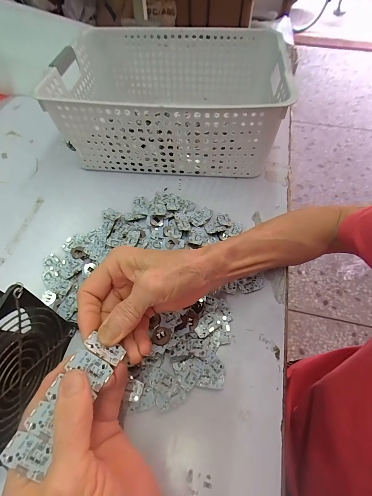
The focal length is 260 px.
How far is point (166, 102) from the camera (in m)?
0.38
